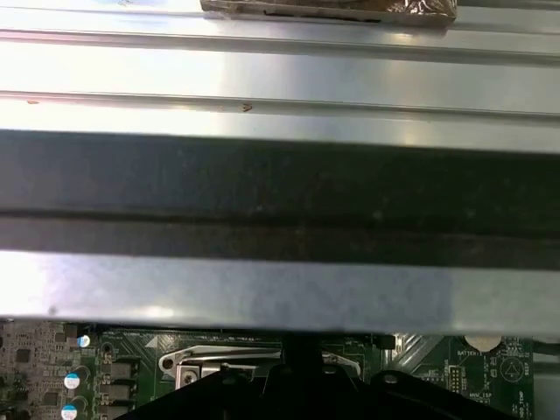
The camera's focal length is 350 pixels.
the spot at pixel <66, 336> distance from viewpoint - 18 cm.
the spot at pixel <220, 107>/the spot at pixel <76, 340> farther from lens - The spot at pixel <220, 107>.
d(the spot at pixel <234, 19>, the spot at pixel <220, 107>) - 6 cm.
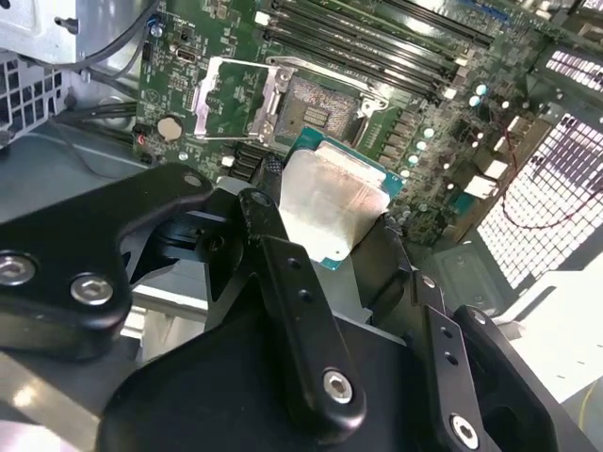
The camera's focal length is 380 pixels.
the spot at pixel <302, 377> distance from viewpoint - 6 cm.
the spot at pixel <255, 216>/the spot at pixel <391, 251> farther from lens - The spot at pixel <391, 251>.
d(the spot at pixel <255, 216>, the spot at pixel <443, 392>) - 6 cm.
